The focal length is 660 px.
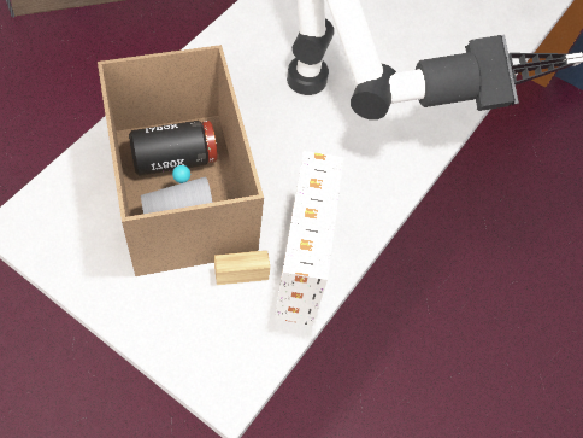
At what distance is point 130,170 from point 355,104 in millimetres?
403

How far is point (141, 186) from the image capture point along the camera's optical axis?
1118 mm

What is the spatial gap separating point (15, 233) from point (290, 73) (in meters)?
0.57

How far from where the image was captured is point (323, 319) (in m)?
1.03

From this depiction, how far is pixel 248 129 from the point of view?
3.956 feet

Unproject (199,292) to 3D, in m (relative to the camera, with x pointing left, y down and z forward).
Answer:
(0.145, 0.115, 1.030)

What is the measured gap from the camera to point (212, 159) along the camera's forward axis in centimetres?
111.8

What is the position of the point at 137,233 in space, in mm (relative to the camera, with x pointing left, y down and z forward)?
(218, 20, 925)

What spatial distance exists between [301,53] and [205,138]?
240 millimetres

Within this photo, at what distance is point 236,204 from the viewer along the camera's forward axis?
92.7 centimetres

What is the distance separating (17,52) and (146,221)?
1.86 meters

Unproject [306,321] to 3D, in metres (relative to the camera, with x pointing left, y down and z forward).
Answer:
(-0.022, 0.156, 1.009)

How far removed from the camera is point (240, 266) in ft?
3.31

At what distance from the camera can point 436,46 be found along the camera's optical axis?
135.6 cm

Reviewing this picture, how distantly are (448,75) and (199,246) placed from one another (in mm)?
446

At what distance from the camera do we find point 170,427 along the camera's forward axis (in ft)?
5.89

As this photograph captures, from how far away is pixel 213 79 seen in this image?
1128mm
